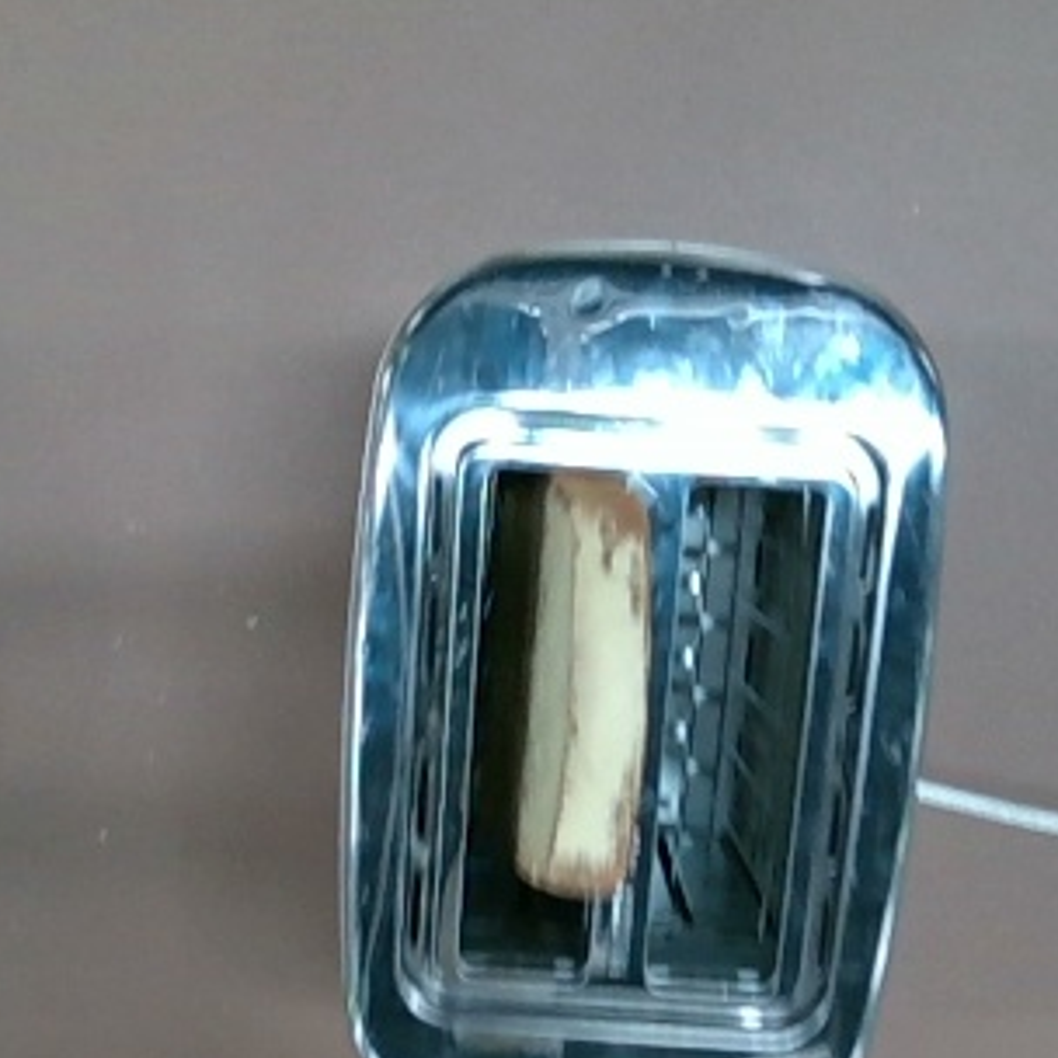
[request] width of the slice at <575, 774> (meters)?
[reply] 0.032 meters.
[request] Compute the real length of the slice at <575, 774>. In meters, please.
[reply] 0.111 meters.
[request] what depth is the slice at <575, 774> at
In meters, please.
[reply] 0.347 meters.
